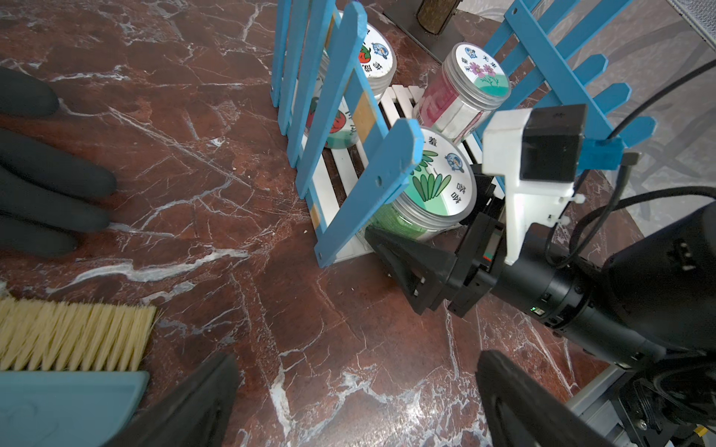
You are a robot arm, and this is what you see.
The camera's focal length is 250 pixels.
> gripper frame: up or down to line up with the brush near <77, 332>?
Down.
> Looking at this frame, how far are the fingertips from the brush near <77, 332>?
About 19.1 cm.
